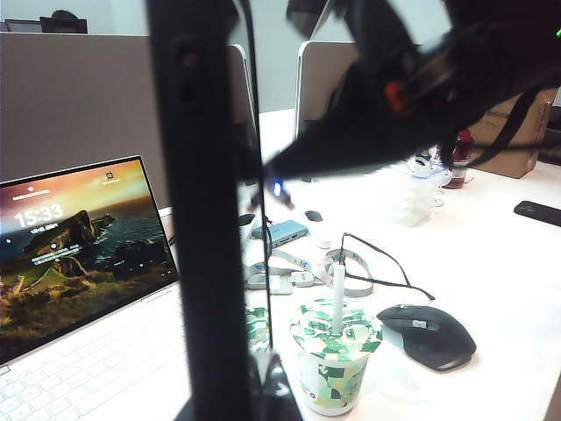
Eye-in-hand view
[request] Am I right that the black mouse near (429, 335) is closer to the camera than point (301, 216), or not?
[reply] yes
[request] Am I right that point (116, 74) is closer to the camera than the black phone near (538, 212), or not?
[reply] yes
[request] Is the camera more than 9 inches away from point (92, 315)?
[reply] yes
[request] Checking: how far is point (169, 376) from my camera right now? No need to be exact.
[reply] roughly 0.44 metres
